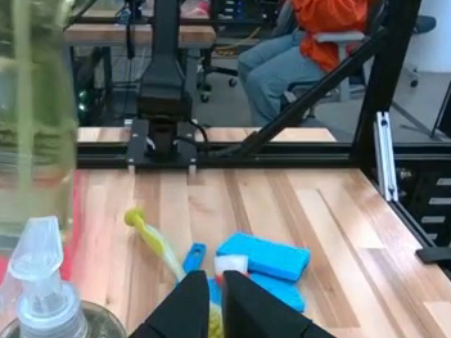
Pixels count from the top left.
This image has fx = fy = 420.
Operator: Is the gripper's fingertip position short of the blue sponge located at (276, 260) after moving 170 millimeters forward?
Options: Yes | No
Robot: Yes
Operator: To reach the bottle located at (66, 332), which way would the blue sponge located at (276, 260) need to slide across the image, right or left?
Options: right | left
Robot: left
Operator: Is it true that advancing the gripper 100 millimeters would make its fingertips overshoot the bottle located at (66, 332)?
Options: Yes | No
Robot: Yes
